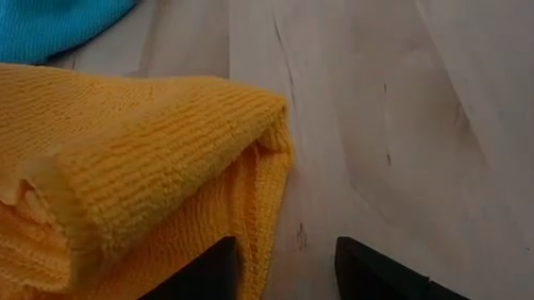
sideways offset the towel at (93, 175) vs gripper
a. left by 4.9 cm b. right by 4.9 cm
a
